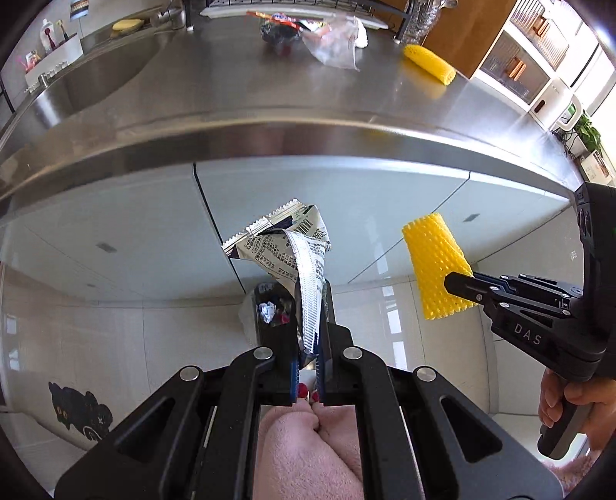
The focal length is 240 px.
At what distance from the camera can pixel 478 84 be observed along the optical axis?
0.349 meters

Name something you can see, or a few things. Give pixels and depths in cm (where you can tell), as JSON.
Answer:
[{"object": "sink", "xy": [96, 73]}, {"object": "dark bin", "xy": [274, 312], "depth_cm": 67.8}, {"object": "pale cabinet doors", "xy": [127, 227], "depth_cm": 27.7}, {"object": "yellow foam net", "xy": [435, 265]}, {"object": "crumpled silver wrapper", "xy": [287, 246]}]

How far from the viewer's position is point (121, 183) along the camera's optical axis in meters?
0.193

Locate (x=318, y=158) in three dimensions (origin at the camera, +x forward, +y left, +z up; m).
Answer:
(0.219, -0.010, 0.087)

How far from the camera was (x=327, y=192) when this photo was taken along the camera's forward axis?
288mm

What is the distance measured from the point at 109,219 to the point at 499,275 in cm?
140.2

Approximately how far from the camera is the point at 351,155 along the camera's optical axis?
197 mm

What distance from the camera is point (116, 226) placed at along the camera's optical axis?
10.53 inches

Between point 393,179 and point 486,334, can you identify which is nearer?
point 393,179

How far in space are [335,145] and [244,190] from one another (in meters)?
0.122

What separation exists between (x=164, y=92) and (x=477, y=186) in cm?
44.7

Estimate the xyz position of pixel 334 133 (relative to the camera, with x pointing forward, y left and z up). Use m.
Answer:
(0.171, -0.021, 0.090)

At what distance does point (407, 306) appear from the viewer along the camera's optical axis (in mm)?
962

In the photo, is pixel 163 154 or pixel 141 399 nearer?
pixel 163 154

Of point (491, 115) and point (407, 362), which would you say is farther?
point (407, 362)

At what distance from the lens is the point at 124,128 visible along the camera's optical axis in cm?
13.4

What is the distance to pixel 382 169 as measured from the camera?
9.61 inches

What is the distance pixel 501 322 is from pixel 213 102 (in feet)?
0.811
